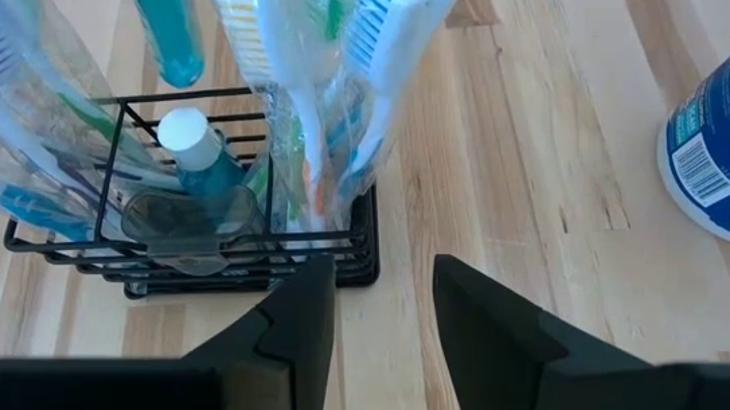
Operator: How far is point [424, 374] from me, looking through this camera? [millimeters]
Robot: 242 mm.
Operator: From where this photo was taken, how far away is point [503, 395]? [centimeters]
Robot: 7.0 cm.
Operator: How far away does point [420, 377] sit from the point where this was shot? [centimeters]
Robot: 24.2 cm.
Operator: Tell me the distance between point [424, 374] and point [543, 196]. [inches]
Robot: 5.1 in.
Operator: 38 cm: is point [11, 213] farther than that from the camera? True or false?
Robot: False.
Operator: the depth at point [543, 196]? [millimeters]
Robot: 275 mm.
